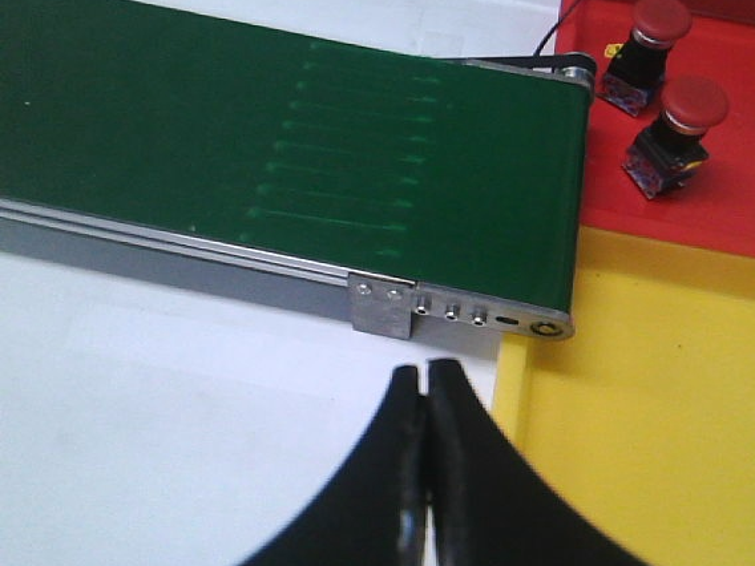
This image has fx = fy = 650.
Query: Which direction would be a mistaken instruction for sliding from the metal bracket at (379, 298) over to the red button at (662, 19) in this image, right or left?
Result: left
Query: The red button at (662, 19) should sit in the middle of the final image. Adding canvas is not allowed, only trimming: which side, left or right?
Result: left
